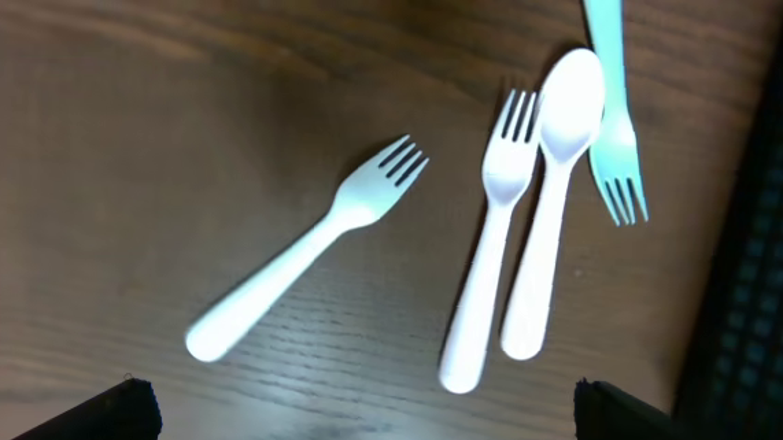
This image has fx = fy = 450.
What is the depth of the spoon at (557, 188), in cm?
23.1
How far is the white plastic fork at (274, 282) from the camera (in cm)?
23.6
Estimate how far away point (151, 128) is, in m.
0.223
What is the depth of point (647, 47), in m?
0.228
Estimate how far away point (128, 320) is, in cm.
23.5
